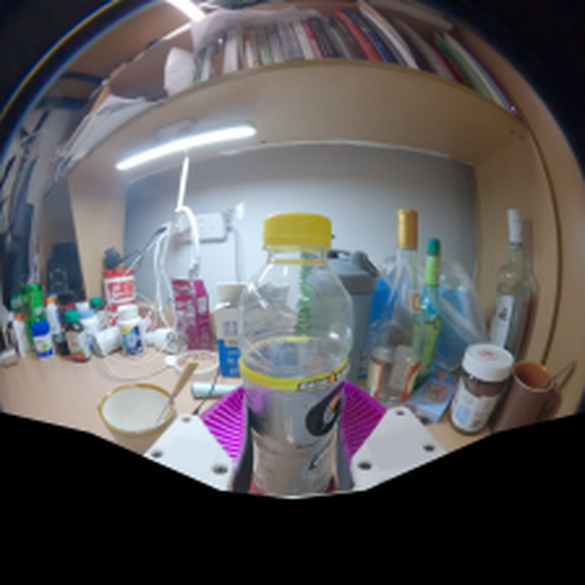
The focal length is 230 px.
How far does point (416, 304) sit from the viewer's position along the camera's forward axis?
0.886 feet

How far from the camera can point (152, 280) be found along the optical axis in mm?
671

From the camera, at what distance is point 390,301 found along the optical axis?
0.956 ft

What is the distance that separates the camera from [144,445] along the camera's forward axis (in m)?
0.14

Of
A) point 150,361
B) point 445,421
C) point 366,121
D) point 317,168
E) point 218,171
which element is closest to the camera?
point 445,421

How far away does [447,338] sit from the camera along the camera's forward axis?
0.32 meters

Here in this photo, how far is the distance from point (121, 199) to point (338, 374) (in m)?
0.79

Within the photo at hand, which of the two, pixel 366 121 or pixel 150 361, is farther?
pixel 150 361

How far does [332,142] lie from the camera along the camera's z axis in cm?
40.8

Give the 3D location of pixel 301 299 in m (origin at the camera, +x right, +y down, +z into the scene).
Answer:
(0.003, 0.003, 0.093)

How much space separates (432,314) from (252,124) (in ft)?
1.47

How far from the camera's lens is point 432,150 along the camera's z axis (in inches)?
14.03

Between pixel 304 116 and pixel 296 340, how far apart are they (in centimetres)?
38.1

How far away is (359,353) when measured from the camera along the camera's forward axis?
0.992 feet

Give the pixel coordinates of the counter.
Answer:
[66, 393]

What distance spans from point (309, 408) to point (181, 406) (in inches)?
11.03

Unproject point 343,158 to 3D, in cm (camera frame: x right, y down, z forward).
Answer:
(13.3, -35.8, 52.9)

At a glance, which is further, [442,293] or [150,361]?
[150,361]
